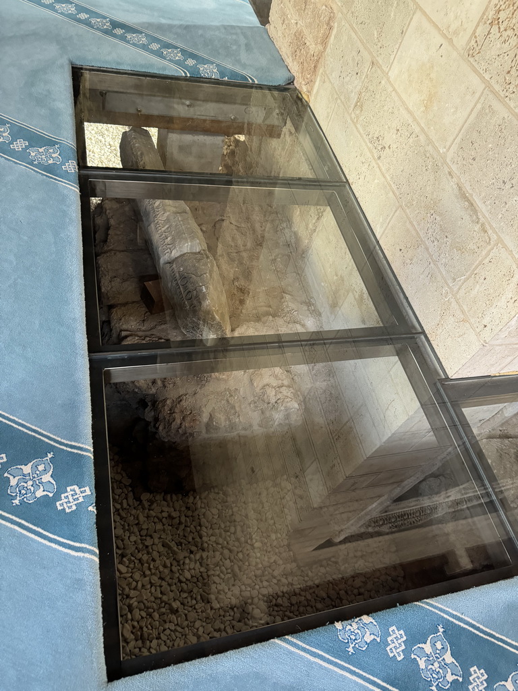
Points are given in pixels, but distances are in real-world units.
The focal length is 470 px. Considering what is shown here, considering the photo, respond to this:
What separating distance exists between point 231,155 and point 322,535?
1.34 m

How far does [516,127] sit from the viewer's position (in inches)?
39.4

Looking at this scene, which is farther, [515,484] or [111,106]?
[111,106]

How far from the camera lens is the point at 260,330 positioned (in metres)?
1.28

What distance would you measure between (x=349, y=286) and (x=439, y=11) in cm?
74

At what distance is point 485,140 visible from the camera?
1.09m

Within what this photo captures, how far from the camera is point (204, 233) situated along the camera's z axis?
4.69 feet

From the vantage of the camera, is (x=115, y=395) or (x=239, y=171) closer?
(x=115, y=395)

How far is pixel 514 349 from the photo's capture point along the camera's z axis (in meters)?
1.19

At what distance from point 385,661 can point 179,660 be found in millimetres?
334

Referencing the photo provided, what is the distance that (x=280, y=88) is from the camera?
205 centimetres

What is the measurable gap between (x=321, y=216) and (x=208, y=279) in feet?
1.80

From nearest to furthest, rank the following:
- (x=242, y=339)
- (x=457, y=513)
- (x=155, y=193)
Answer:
(x=457, y=513) < (x=242, y=339) < (x=155, y=193)

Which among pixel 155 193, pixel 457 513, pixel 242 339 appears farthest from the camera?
pixel 155 193

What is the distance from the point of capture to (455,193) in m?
1.19

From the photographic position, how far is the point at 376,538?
1.01 metres

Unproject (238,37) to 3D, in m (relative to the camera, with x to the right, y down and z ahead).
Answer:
(-0.09, -1.38, 2.12)

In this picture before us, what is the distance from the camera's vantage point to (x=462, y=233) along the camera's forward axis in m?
1.18

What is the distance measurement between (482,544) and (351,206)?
113 centimetres

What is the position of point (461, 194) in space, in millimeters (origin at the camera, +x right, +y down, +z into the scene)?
(503, -377, 1176)

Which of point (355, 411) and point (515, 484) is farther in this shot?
point (355, 411)

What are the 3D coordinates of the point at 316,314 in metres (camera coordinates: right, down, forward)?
(0.17, -0.09, 1.43)

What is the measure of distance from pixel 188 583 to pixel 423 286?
0.97 m
